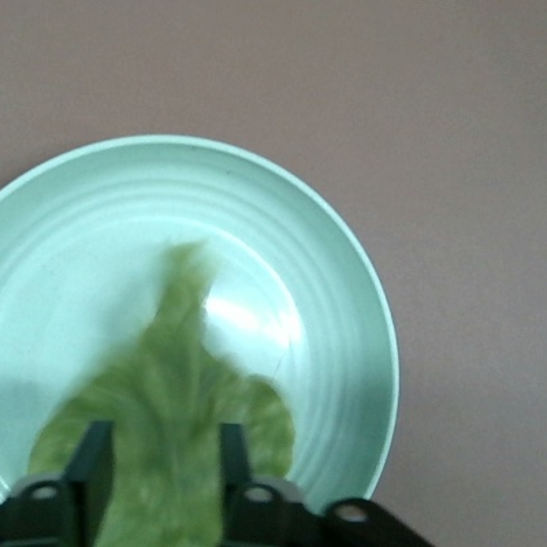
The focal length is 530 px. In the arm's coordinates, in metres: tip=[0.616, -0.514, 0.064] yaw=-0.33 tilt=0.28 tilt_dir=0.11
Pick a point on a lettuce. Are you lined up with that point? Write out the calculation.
Lettuce: at (167, 386)
Going straight down, the gripper lands at: (143, 429)
Error right in the picture ≈ 0.010 m
Error up in the picture ≈ 0.016 m
Picture right, in the arm's axes = (cos(yaw), sin(yaw)) = (cos(-0.33), sin(-0.33)) = (0.946, -0.324)
Picture up, in the arm's axes = (-sin(yaw), cos(yaw)) = (0.324, 0.946)
Move = error right * picture right + error up * picture up = 0.010 * (0.946, -0.324) + 0.016 * (0.324, 0.946) = (0.015, 0.012) m
Target = tip + move = (0.616, -0.514) + (0.015, 0.012) = (0.631, -0.502) m
Length of the move = sqrt(0.015^2 + 0.012^2) = 0.019 m
Lined up (within 0.02 m)? 0.019 < 0.02, so yes
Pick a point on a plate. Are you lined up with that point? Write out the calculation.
Plate: at (18, 290)
Going straight down, the gripper lands at: (143, 429)
Error right in the picture ≈ -0.049 m
Error up in the picture ≈ 0.056 m
Picture right, in the arm's axes = (cos(yaw), sin(yaw)) = (cos(-0.33), sin(-0.33)) = (0.946, -0.324)
Picture up, in the arm's axes = (-sin(yaw), cos(yaw)) = (0.324, 0.946)
Move = error right * picture right + error up * picture up = -0.049 * (0.946, -0.324) + 0.056 * (0.324, 0.946) = (-0.028, 0.069) m
Target = tip + move = (0.616, -0.514) + (-0.028, 0.069) = (0.588, -0.445) m
Length of the move = sqrt((-0.028)^2 + 0.069^2) = 0.074 m
Lined up (within 0.02 m)? 0.074 >= 0.02, so no
